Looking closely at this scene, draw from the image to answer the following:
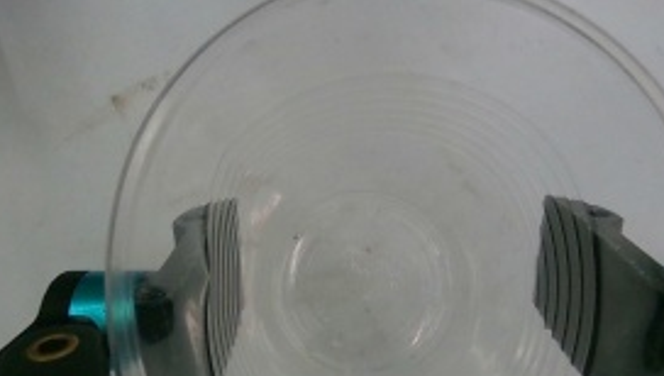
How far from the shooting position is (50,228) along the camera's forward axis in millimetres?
229

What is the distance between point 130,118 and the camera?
250mm

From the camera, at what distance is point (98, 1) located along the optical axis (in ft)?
0.92

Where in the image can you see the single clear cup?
[416, 262]

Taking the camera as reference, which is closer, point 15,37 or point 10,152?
point 10,152

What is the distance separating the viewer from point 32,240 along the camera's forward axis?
226 millimetres

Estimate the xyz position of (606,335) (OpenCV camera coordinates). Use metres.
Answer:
(0.036, 0.019, 0.068)

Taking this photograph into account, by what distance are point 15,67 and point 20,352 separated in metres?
0.24

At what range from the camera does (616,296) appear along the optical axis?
0.219 feet

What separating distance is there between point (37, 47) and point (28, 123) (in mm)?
43

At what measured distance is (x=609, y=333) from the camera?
6.8 cm

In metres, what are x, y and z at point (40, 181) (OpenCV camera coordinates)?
(-0.131, -0.003, 0.238)

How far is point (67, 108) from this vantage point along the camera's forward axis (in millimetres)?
253

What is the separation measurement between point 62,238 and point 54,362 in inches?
7.00

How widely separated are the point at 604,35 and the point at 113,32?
0.802 ft

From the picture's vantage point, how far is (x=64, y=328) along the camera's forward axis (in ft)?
0.25
